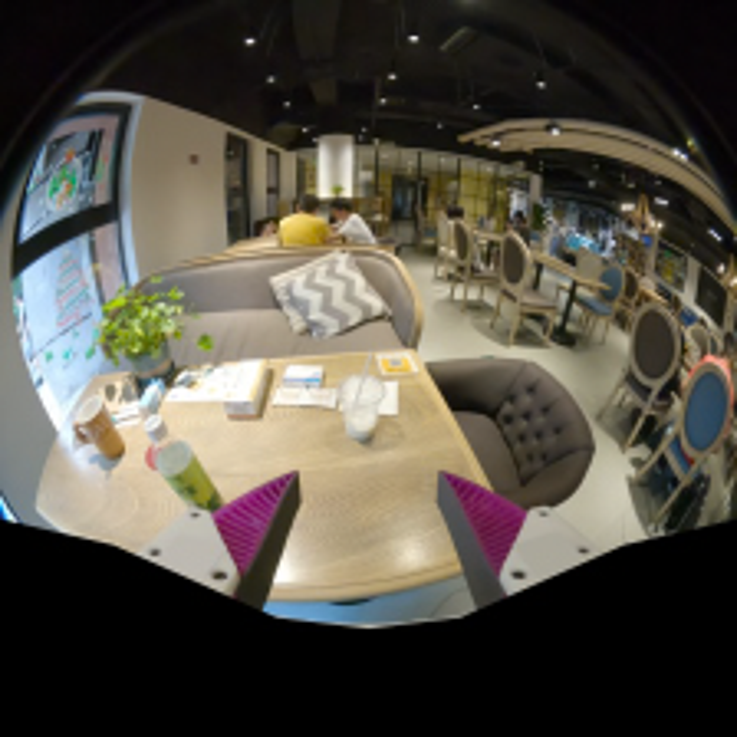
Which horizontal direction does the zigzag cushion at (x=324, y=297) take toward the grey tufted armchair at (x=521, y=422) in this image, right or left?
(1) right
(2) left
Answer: 1
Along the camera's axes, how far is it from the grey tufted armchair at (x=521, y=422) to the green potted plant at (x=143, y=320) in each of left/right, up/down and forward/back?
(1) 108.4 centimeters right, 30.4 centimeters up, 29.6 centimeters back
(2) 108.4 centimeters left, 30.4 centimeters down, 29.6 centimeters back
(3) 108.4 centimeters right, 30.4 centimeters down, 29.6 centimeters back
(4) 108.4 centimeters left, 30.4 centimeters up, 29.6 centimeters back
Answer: 4
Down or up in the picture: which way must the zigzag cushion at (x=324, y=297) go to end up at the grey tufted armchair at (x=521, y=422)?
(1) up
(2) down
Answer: 2
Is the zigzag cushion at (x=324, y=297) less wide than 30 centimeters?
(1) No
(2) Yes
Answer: 1
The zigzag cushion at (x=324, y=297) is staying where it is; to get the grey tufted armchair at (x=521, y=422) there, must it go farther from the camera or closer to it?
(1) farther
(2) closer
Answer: 1
